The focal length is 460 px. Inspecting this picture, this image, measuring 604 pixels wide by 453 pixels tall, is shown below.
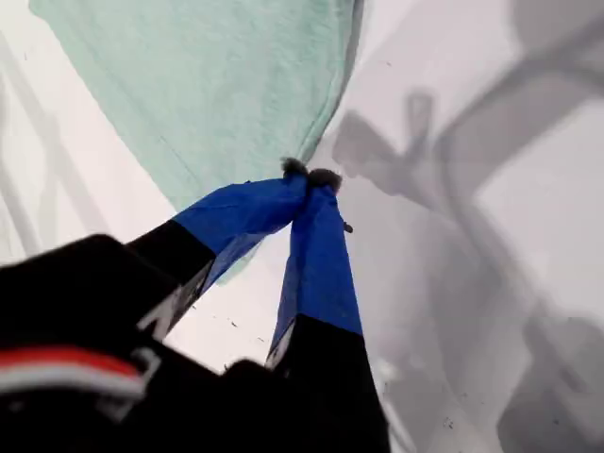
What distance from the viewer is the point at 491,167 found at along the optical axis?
13.3 centimetres

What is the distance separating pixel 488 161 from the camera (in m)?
0.134

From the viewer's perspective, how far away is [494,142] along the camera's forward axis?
13.2 cm

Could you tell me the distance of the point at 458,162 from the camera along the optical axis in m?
0.140
